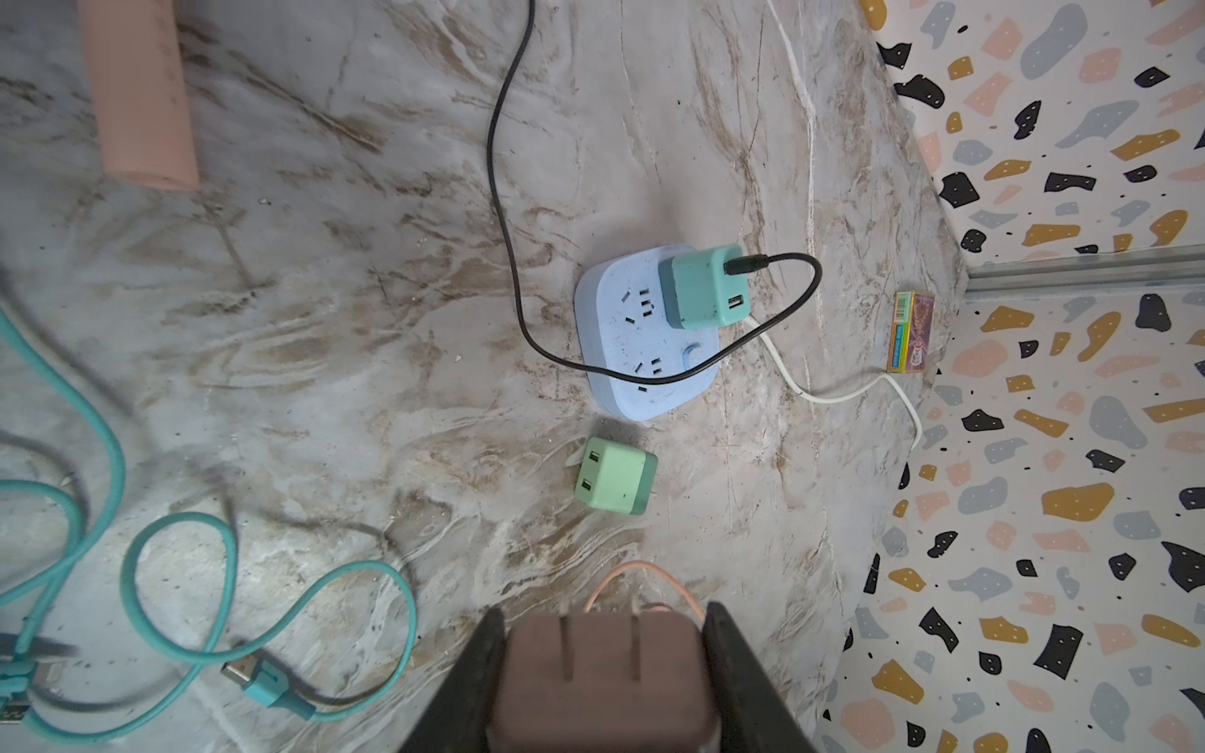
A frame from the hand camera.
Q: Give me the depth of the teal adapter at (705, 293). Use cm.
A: 23.5 centimeters.
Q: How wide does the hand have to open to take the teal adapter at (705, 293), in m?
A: 0.048 meters.
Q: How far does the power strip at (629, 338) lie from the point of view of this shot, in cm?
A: 25.7 centimeters.
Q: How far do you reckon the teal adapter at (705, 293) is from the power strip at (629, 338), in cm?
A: 5.0 centimeters.
